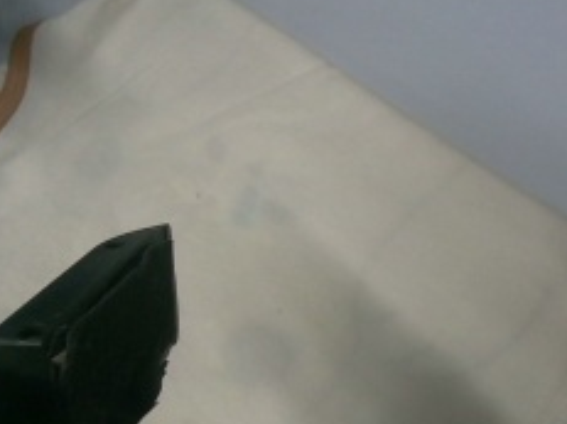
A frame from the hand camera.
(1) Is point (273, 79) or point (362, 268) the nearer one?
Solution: point (362, 268)
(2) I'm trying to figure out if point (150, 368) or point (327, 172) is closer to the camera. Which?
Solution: point (150, 368)
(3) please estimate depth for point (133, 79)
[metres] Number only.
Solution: 0.244
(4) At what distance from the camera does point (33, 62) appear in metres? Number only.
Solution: 0.270
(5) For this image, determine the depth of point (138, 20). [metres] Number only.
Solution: 0.265
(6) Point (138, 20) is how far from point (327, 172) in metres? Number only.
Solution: 0.138
